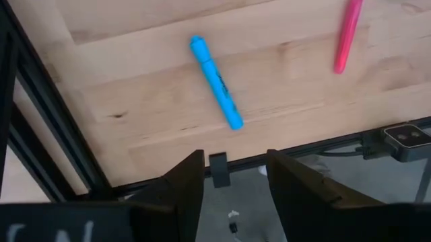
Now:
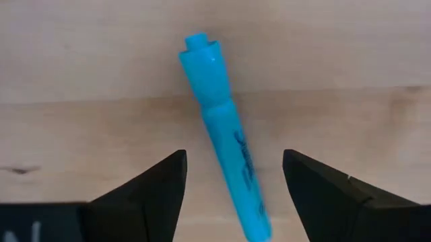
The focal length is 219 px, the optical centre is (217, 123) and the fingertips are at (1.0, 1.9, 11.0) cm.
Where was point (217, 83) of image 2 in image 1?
[204, 53]
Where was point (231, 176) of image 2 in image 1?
[216, 90]
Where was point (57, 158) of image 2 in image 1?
[136, 105]
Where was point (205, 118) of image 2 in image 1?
[202, 68]
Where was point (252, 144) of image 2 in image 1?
[225, 78]
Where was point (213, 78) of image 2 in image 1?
[202, 51]
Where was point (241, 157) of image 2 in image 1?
[220, 83]
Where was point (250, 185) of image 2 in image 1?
[227, 96]
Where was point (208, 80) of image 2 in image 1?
[200, 52]
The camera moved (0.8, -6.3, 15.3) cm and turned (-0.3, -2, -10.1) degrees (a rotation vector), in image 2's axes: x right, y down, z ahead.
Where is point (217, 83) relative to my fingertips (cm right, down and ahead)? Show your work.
Match in image 1: (204, 53)
Lens distortion: small
Corrected for the turn = (204, 53) rotated by (0.3, 2, 10.1) degrees = (224, 51)
Parallax in y = 51 - 83 = -32 px
Pixels from centre = 51 - 123 = -72 px
Depth = (focal length × move down - pixels from centre × move ahead) / parallax = (219 × (-6.3) - (-72) × 15.3) / (-32) = (-1379.7 - (-1101.6)) / (-32) = -278.1 / (-32) = 8.7 cm
Right of the camera = (x - centre x) × depth / focal length = (217 - 217) × 8.7 / 219 = 0.0 cm
Down from the camera = (y - centre y) × depth / focal length = (83 - 123) × 8.7 / 219 = -1.6 cm
From the fingertips = (right, down, depth) - fingertips = (0.0, -1.6, 8.7) - (1.0, 1.9, 11.0) = (-1.0, -3.5, -2.3) cm
Between the fingers? no
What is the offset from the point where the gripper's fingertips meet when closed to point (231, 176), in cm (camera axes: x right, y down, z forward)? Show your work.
Match in image 1: (216, 90)
Lens distortion: small
Corrected for the turn = (216, 90) rotated by (0.3, 2, 10.1) degrees = (230, 90)
Parallax in y = 90 - 176 = -86 px
Pixels from centre = 90 - 123 = -33 px
Depth = (focal length × move down - pixels from centre × move ahead) / parallax = (219 × (-6.3) - (-33) × 15.3) / (-86) = (-1379.7 - (-504.9)) / (-86) = -874.8 / (-86) = 10.2 cm
Right of the camera = (x - centre x) × depth / focal length = (231 - 217) × 10.2 / 219 = 0.7 cm
Down from the camera = (y - centre y) × depth / focal length = (176 - 123) × 10.2 / 219 = 2.5 cm
From the fingertips = (right, down, depth) - fingertips = (0.7, 2.5, 10.2) - (1.0, 1.9, 11.0) = (-0.3, 0.6, -0.8) cm
Between the fingers? yes
